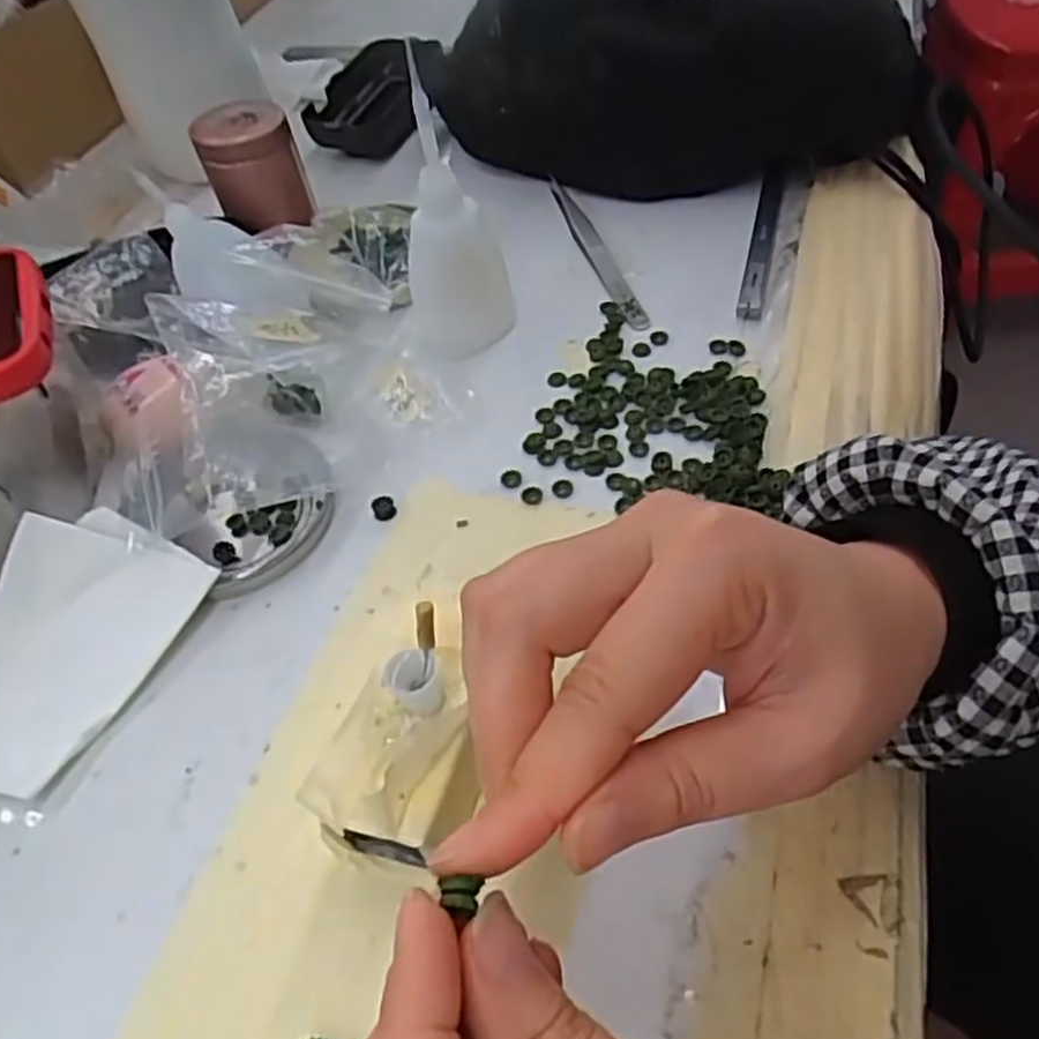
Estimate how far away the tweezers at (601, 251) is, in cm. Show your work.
Edge pixels: (551, 179), (644, 330)
Physical size across the view ~ 9.0 cm
Size in the image = sqrt((644 - 551)**2 + (330 - 179)**2) = 177 px
Focal length ~ 870 px
Depth = focal length * physical size / size in the image = 870 * 9.0 / 177 = 44.2 cm
